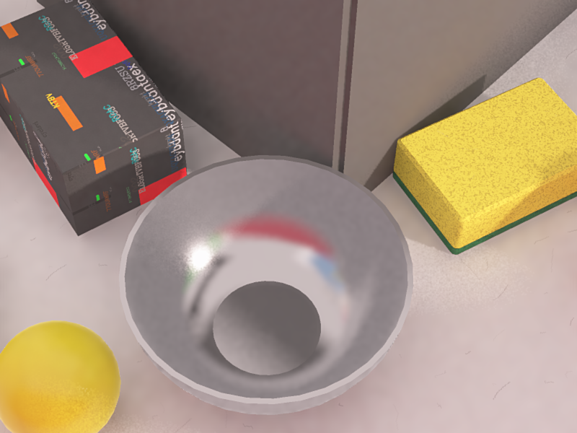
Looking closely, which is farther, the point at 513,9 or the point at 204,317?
the point at 513,9

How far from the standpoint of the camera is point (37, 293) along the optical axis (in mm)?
671

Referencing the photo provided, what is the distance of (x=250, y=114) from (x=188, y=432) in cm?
19.4

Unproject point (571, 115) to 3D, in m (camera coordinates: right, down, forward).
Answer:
(0.176, -0.063, 0.707)

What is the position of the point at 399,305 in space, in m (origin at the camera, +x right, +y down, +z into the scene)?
(0.059, 0.048, 0.612)

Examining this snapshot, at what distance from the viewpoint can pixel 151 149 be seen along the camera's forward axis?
26.53 inches

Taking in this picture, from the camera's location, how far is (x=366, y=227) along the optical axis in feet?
2.13

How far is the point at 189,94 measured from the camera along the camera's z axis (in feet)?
2.40

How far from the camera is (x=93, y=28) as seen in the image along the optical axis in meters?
0.71

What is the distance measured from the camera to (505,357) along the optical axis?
0.65 metres

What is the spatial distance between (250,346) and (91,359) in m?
0.10

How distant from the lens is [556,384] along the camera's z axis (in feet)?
2.10

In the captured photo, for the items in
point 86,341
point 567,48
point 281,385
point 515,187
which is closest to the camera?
point 86,341

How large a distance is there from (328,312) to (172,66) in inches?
7.49

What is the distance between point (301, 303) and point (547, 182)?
6.44 inches

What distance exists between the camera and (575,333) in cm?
66.0

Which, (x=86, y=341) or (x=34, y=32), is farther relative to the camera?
(x=34, y=32)

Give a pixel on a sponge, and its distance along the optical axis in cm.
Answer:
[491, 164], 68.4 cm
